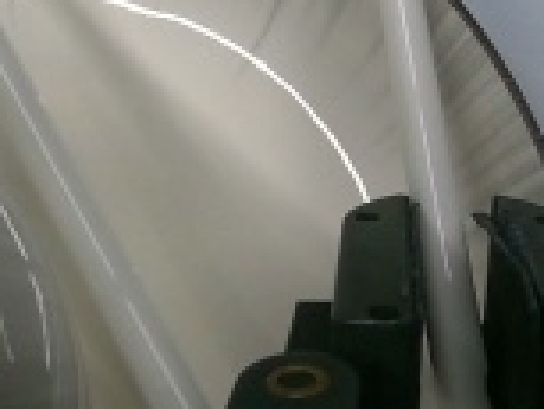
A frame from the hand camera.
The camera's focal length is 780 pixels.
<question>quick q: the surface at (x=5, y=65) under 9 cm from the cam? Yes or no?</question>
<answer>No</answer>
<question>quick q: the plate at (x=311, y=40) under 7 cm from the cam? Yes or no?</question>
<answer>No</answer>
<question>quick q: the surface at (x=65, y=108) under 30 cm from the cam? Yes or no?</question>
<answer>Yes</answer>
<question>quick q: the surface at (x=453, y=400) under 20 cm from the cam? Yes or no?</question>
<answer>Yes</answer>
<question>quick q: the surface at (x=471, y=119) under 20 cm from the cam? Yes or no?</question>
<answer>Yes</answer>
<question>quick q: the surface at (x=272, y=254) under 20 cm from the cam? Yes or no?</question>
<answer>Yes</answer>
